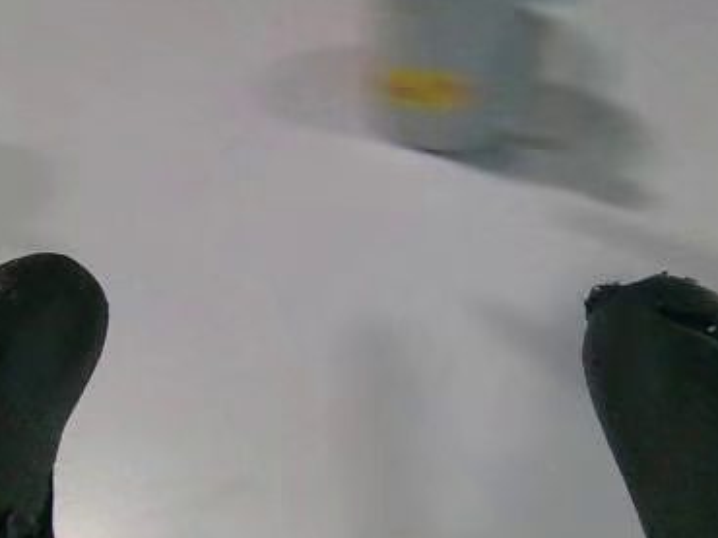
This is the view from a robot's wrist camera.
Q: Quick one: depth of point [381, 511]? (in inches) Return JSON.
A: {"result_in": 8.1}
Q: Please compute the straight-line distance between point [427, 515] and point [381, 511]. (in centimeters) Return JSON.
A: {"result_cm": 1.2}
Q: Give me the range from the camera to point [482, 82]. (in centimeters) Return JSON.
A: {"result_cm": 31.1}
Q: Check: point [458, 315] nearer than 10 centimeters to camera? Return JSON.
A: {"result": false}
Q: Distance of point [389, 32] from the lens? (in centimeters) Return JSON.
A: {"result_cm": 31.0}
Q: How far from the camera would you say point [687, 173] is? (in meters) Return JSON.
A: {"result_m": 0.318}
